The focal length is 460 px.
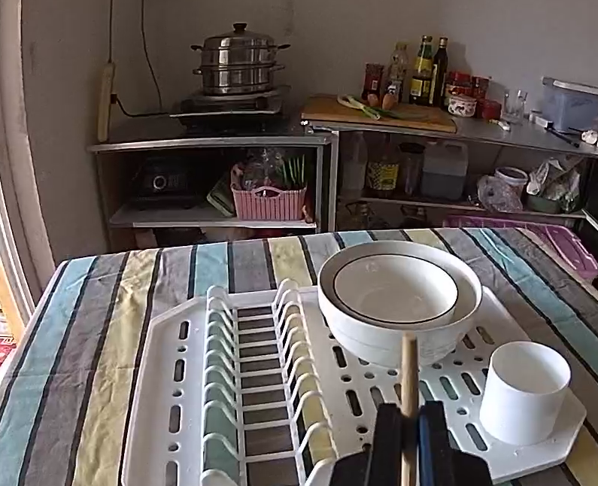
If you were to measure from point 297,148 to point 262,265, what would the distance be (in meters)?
0.800

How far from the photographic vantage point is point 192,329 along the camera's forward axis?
0.482 meters

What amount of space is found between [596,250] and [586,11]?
953 mm

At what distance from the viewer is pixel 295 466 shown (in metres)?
0.322

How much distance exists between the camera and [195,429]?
35.9 centimetres

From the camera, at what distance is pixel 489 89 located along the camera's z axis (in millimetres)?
1559

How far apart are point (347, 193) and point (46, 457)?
141.9cm

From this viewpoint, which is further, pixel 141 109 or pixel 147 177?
pixel 141 109

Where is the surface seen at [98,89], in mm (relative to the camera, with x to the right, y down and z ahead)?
(-626, -467, 1267)

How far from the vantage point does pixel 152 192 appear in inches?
57.77

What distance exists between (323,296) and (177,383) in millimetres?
160

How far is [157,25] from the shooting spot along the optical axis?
1.552 metres

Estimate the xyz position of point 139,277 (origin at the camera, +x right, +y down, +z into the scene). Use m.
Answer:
(-0.214, 0.040, 0.590)

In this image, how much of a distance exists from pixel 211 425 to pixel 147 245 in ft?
4.436

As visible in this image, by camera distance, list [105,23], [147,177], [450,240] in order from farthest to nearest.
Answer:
[147,177]
[105,23]
[450,240]

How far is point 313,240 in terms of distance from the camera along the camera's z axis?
25.74 inches

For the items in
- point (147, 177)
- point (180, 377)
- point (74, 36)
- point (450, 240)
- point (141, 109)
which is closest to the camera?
point (180, 377)

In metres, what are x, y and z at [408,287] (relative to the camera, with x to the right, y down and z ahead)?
(0.109, 0.044, 0.454)

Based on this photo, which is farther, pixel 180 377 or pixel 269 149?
pixel 269 149

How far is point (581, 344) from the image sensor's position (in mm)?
443

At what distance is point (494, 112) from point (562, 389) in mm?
1413

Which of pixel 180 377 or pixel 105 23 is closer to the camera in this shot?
pixel 180 377

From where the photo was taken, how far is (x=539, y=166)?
1.492m
